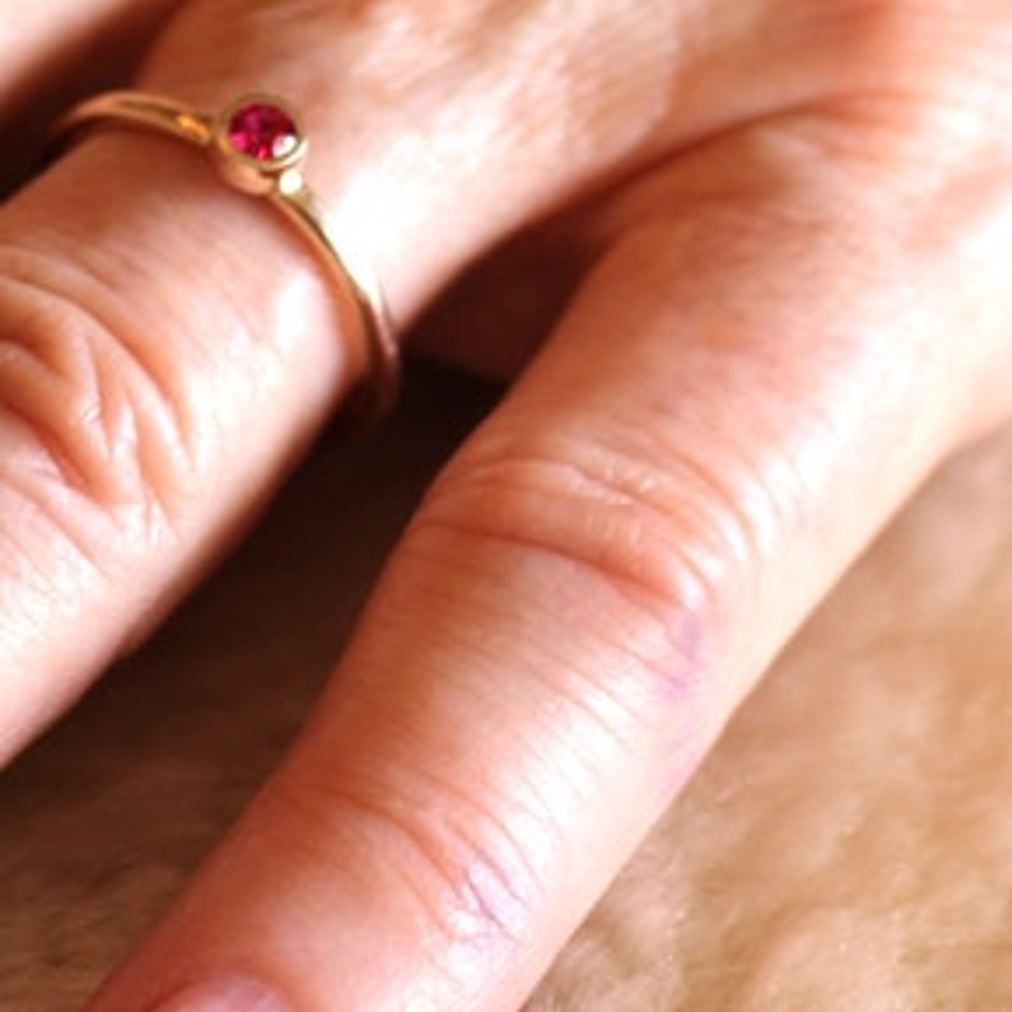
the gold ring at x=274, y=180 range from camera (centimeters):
21.5
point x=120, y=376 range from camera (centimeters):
20.9
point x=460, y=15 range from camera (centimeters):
22.4
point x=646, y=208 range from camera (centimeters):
22.2
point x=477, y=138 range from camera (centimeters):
22.1
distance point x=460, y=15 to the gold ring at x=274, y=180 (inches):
0.6
